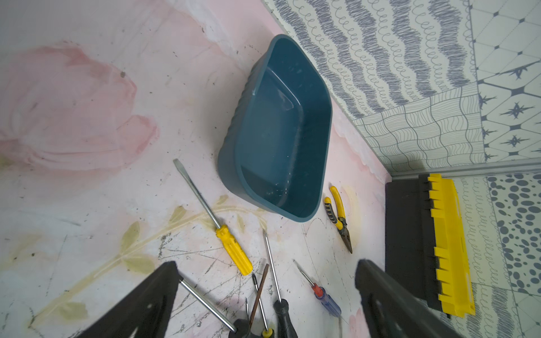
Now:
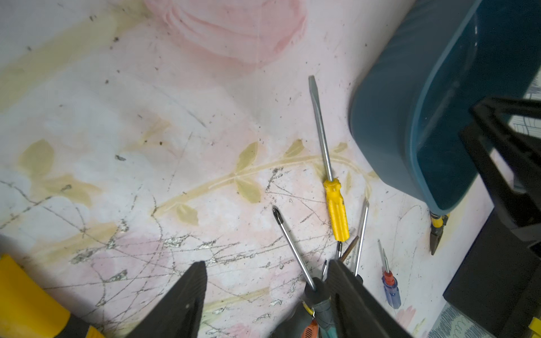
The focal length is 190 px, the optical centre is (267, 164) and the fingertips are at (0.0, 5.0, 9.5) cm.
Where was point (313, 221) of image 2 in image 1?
[218, 268]
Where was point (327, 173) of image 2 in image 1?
[215, 223]
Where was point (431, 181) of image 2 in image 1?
[313, 198]
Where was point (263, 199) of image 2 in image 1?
[157, 266]
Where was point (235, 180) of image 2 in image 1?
[123, 259]
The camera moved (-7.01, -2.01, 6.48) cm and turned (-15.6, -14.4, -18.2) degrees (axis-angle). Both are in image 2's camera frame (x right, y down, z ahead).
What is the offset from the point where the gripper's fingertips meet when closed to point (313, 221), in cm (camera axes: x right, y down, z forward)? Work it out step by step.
Match in image 1: (218, 268)
Lens distortion: small
Corrected for the turn = (218, 268) rotated by (15.6, 14.4, 18.2) degrees = (250, 196)
Shift in x = 250 - 313 = -63 px
Pixels from centre = 250 - 267 = -17 px
Depth = (focal length × move right - pixels from centre × move ahead) / shift = (190 × (-7.01) - (-17) × 6.48) / (-63) = (-1331.9 - (-110.16)) / (-63) = -1221.74 / (-63) = 19.4 cm
Right of the camera ≈ 4.7 cm
Down from the camera ≈ 5.4 cm
Offset = (right, down, depth) - fingertips = (4.7, 5.4, 19.4) - (0.0, 5.0, 9.5) = (4.7, 0.4, 9.9) cm
Between the fingers? no
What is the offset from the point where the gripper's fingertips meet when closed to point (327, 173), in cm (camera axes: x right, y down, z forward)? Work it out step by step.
Match in image 1: (215, 223)
Lens distortion: small
Corrected for the turn = (215, 223) rotated by (15.6, 14.4, 18.2) degrees = (258, 159)
Shift in x = 258 - 327 = -69 px
Pixels from centre = 258 - 267 = -9 px
Depth = (focal length × move right - pixels from centre × move ahead) / shift = (190 × (-7.01) - (-9) × 6.48) / (-69) = (-1331.9 - (-58.32)) / (-69) = -1273.58 / (-69) = 18.5 cm
Right of the camera = (x - centre x) × depth / focal length = (327 - 267) × 18.5 / 190 = 5.8 cm
Down from the camera = (y - centre y) × depth / focal length = (173 - 164) × 18.5 / 190 = 0.9 cm
Offset = (right, down, depth) - fingertips = (5.8, 0.9, 18.5) - (0.0, 5.0, 9.5) = (5.8, -4.1, 9.0) cm
Between the fingers? no
